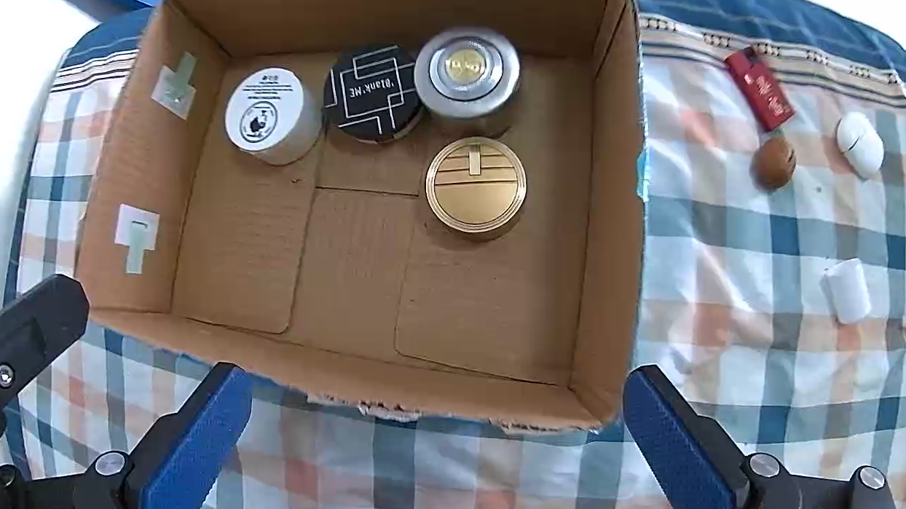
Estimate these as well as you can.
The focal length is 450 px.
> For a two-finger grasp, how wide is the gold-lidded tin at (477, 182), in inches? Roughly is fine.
Around 3 in.
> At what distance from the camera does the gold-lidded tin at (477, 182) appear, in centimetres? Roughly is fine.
Around 30 cm.
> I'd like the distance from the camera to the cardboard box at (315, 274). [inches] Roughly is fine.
Around 13 in.
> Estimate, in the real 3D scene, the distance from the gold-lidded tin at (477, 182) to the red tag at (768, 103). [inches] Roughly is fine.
Around 10 in.
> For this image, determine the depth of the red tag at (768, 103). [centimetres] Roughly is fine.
Around 28 cm.
